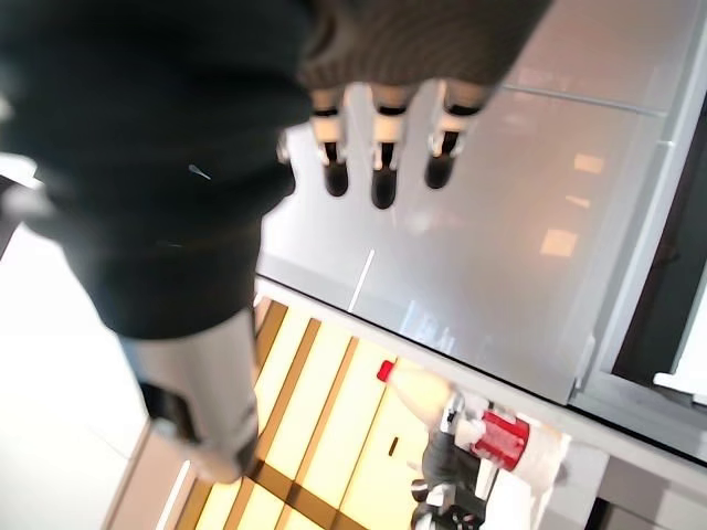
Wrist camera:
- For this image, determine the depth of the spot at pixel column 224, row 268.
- Roughly 2.5 in.
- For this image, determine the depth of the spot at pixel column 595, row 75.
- Roughly 21.3 in.
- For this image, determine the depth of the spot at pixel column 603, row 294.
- Roughly 18.9 in.
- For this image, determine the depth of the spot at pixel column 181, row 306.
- Roughly 2.5 in.
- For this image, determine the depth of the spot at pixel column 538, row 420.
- Roughly 16.7 in.
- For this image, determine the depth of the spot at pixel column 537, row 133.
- Roughly 21.4 in.
